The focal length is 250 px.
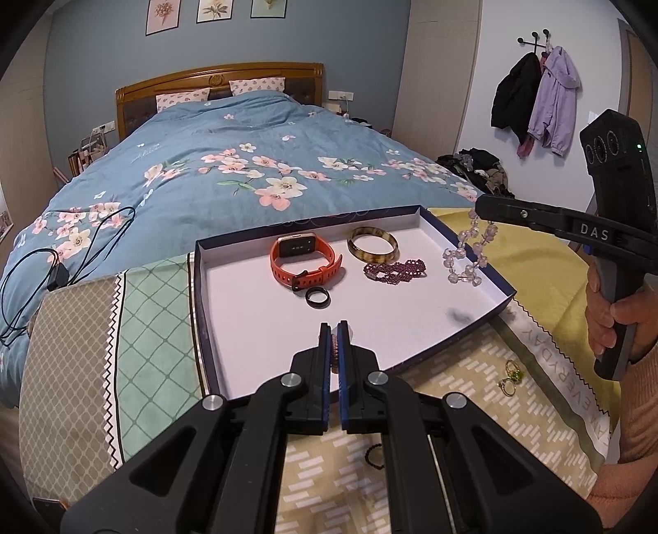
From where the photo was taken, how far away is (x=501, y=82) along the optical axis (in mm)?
1078

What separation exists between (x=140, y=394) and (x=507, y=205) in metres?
0.31

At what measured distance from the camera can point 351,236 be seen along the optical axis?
0.999 feet

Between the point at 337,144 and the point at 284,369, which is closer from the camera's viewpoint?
the point at 284,369

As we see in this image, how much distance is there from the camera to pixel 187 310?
20.8cm

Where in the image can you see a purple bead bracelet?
[394,271]

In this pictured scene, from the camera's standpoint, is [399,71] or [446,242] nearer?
[446,242]

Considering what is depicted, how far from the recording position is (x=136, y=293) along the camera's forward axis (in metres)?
0.21

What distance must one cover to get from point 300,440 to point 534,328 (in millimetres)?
279

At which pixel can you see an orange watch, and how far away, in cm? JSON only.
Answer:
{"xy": [303, 261], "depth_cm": 27.3}

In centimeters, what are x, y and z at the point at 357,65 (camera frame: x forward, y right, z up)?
(184.5, 24.3, 189.1)

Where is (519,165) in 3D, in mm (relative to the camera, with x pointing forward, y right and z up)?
(1277, 1279, 675)

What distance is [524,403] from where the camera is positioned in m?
0.16

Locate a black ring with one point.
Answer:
[318,296]

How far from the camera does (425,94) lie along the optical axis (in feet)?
6.05

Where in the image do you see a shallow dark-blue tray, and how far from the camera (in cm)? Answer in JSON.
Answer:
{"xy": [200, 284], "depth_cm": 20.5}

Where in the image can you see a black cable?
(62, 263)

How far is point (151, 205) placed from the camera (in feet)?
1.42

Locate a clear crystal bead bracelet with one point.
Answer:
(467,259)

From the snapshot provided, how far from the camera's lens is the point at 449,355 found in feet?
0.66

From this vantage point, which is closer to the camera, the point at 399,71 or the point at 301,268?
the point at 301,268

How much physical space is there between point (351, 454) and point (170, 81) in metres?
2.35

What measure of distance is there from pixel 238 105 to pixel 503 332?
1.89 meters
